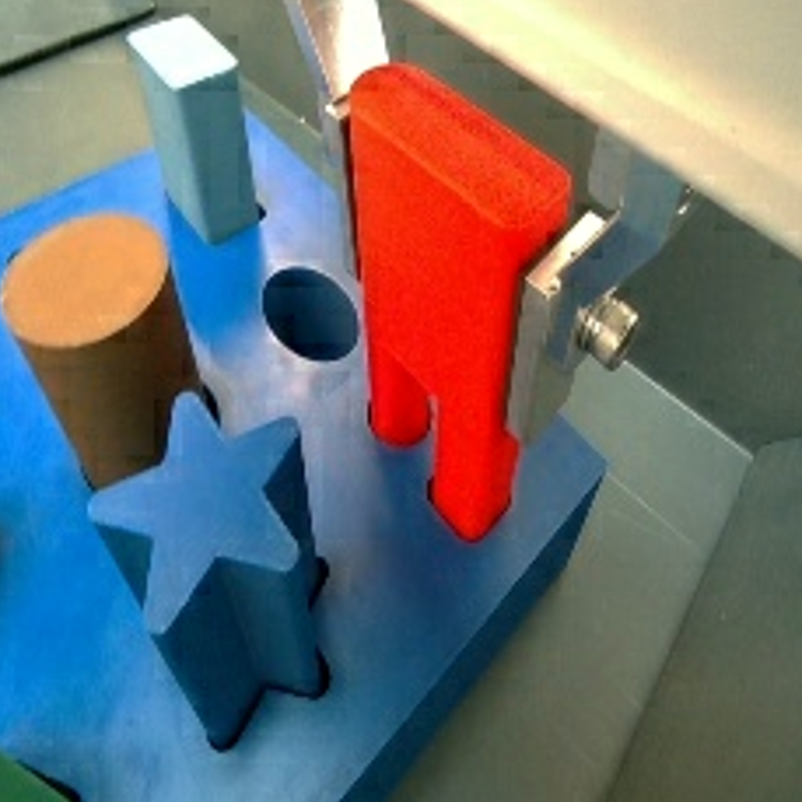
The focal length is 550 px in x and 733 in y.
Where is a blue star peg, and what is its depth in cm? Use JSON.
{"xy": [218, 541], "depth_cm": 10.8}
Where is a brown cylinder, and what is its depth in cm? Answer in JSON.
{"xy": [99, 337], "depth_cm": 13.1}
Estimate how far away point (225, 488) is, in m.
0.113
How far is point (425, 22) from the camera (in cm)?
29.0
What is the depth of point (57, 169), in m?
0.328
